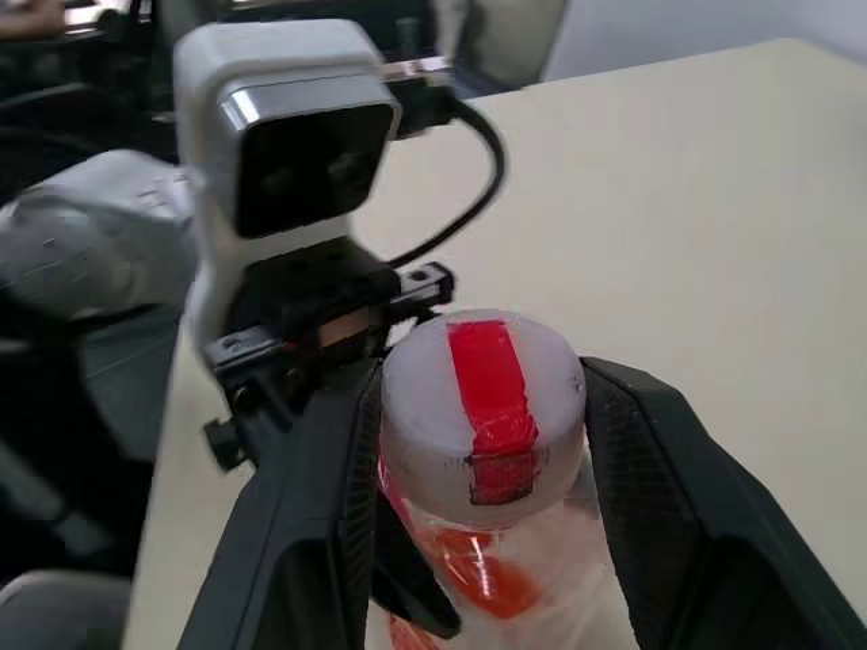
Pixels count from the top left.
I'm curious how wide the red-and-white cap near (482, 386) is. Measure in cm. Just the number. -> 3.4
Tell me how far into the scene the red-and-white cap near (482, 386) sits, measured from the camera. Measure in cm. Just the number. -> 9.2
